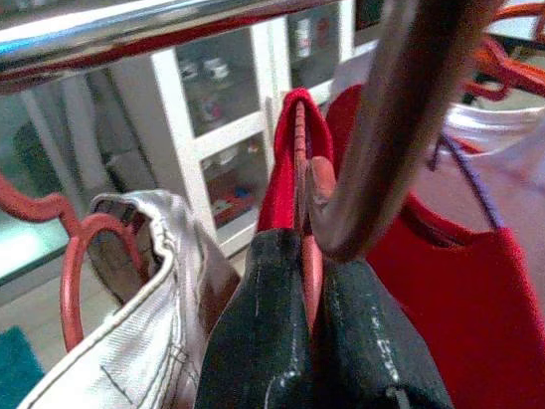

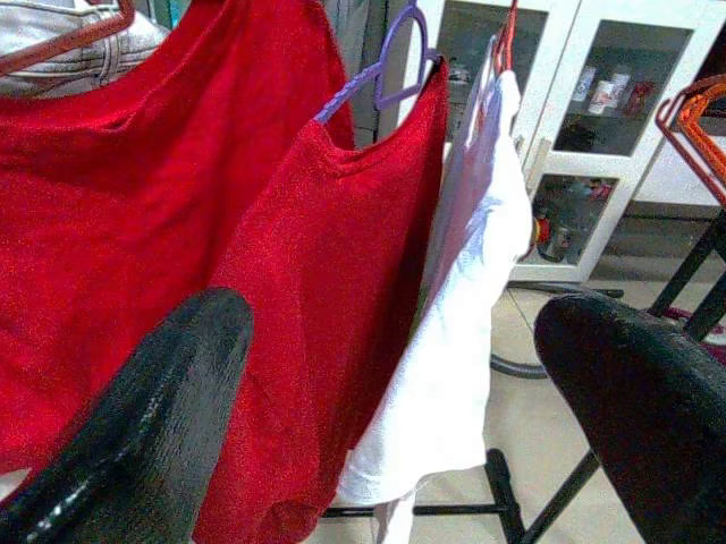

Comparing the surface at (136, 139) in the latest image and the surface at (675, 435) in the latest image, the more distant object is the surface at (136, 139) in the latest image.
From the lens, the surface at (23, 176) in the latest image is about 10 inches away.
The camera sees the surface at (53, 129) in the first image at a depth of 41 inches.
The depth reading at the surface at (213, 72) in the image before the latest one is 38 inches.
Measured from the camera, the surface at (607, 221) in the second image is 47 inches away.
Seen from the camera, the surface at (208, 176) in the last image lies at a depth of 12 inches.
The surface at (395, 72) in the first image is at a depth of 2 inches.
